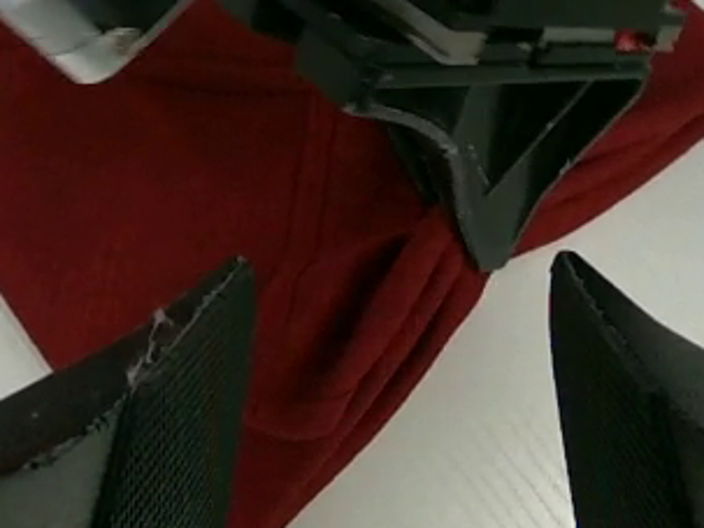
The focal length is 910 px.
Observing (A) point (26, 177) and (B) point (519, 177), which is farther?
(A) point (26, 177)

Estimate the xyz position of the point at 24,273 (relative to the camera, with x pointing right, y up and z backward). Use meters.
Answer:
(-0.099, -0.002, -0.283)

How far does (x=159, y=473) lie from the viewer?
0.322 ft

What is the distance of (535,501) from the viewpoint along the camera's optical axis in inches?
10.77

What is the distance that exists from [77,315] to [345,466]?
0.091 m

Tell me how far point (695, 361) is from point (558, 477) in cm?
18.3

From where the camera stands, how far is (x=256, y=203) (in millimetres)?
293

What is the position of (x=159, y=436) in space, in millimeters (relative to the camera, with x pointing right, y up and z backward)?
(-20, -17, -98)

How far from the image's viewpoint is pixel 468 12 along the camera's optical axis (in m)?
0.172

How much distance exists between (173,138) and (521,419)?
0.142 meters

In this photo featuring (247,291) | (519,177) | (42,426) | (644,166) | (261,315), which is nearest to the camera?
(42,426)

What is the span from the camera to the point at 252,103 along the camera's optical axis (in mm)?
304

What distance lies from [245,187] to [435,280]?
0.070m

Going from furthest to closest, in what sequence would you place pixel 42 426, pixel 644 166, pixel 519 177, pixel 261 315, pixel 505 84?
pixel 644 166 > pixel 261 315 > pixel 519 177 > pixel 505 84 > pixel 42 426

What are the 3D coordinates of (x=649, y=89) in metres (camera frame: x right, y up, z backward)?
(0.104, 0.061, -0.307)

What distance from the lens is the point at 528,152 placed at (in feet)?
0.807

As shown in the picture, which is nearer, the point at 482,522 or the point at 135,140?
the point at 482,522

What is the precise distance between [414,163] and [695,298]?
0.356 ft

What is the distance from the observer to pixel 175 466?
0.104m

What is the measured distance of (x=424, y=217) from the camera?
27.9 centimetres

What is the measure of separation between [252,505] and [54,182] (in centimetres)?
11.8

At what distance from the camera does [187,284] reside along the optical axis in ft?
0.931

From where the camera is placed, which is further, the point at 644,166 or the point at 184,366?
the point at 644,166
